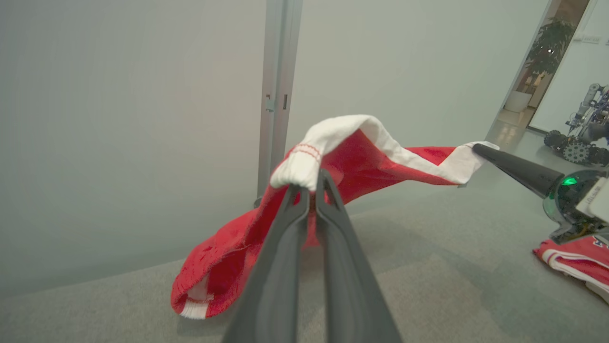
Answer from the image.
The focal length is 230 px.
Prompt: Can you tell how far point (180,74) is from the camera?
[1] 0.093 meters
[2] 0.049 meters
[3] 0.177 meters
[4] 0.339 meters
Response: 4

Prompt: Out of point (164,282) and point (121,94), which is closer in?
[1] point (164,282)
[2] point (121,94)
Response: 1

Prompt: How far is point (121,94) away from point (152,56)?
[1] 0.068 meters
[2] 0.015 meters
[3] 0.041 meters
[4] 0.025 meters
Response: 1

Prompt: Say how much deeper point (152,56) sits than point (419,288).
[1] 0.163 meters
[2] 0.099 meters
[3] 0.060 meters
Response: 3

Prompt: Give me the range from the camera to point (60,311).
[1] 0.123 meters
[2] 0.193 meters
Response: 2

Prompt: Guess how far point (466,273) is from the lens.
[1] 0.186 meters
[2] 0.119 meters
[3] 0.076 meters
[4] 0.291 meters
Response: 4

